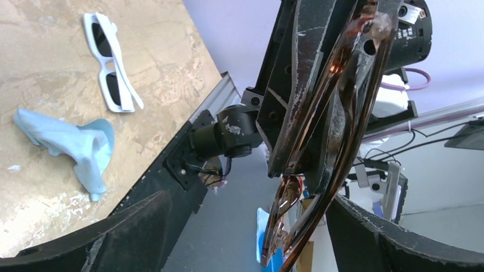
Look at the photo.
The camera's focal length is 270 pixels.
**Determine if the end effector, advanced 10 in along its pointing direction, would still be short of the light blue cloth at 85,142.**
no

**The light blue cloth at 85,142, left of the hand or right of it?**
Left for the light blue cloth at 85,142.

